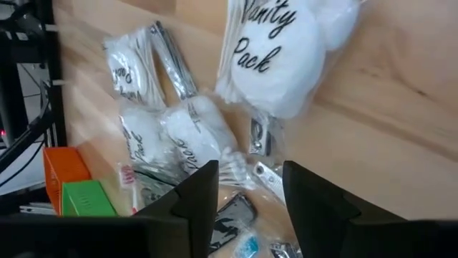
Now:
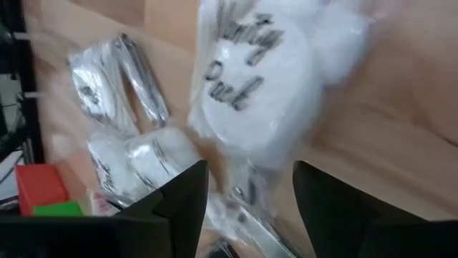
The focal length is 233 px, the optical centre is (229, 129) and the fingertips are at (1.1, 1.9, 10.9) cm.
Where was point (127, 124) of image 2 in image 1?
[156, 99]
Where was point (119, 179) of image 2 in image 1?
[150, 147]
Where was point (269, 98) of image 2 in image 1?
[286, 62]
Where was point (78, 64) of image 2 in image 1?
[115, 49]
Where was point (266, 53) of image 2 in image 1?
[283, 28]
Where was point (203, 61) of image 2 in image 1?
[231, 39]
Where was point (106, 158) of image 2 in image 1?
[139, 129]
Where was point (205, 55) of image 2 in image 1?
[232, 34]
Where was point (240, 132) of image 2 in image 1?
[262, 89]
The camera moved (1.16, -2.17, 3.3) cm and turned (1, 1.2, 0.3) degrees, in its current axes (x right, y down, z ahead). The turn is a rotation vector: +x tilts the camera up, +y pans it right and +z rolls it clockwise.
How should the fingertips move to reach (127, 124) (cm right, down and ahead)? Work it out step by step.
In image 1: (156, 99)
Lens distortion: small
Without the rotation = (156, 99) rotated by (-1, -1.2, -0.3) degrees = (151, 103)
Parallax in x = 151 - 127 = 24 px
Pixels from centre = 151 - 229 = -78 px
Depth = (focal length · move right - pixels from centre · move ahead) / parallax = (233 · 1.16 - (-78) · 3.3) / 24 = (270.28 - (-257.4)) / 24 = 527.68 / 24 = 22.0 cm
Right of the camera = (x - centre x) · depth / focal length = (127 - 229) · 22.0 / 233 = -9.6 cm
Down from the camera = (y - centre y) · depth / focal length = (124 - 129) · 22.0 / 233 = -0.5 cm
Offset = (right, down, depth) - fingertips = (-9.6, -0.5, 22.0) - (1.1, 1.9, 10.9) = (-10.7, -2.4, 11.1) cm
Between the fingers? no
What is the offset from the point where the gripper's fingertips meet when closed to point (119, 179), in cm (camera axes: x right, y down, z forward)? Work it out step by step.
In image 1: (150, 147)
Lens distortion: small
Without the rotation = (150, 147) rotated by (-1, -1.2, -0.3) degrees = (145, 152)
Parallax in y = 152 - 179 = -27 px
Pixels from centre = 152 - 129 = 23 px
Depth = (focal length · move down - pixels from centre · move ahead) / parallax = (233 · (-2.17) - 23 · 3.3) / (-27) = (-505.61 - 75.9) / (-27) = -581.51 / (-27) = 21.5 cm
Right of the camera = (x - centre x) · depth / focal length = (119 - 229) · 21.5 / 233 = -10.2 cm
Down from the camera = (y - centre y) · depth / focal length = (179 - 129) · 21.5 / 233 = 4.6 cm
Offset = (right, down, depth) - fingertips = (-10.2, 4.6, 21.5) - (1.1, 1.9, 10.9) = (-11.3, 2.7, 10.6) cm
Between the fingers? no
